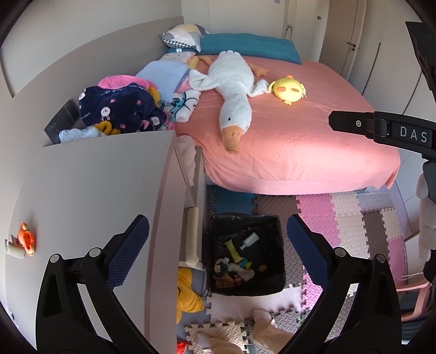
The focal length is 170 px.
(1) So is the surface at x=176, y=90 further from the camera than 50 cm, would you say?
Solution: Yep
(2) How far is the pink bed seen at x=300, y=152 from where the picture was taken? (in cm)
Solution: It's about 72.3 cm away.
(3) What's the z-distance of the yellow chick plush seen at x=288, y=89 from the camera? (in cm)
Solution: Roughly 80.9 cm from the viewpoint.
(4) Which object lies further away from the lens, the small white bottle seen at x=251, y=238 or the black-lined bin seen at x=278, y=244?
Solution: The small white bottle is the farther one.
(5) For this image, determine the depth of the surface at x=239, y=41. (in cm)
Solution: I'd estimate 129.9 cm.
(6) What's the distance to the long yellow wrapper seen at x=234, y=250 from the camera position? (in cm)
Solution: I'd say 81.8 cm.
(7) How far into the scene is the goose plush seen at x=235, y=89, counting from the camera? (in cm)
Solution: Somewhere near 74.2 cm.
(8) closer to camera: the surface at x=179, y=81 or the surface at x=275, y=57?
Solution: Closer: the surface at x=179, y=81
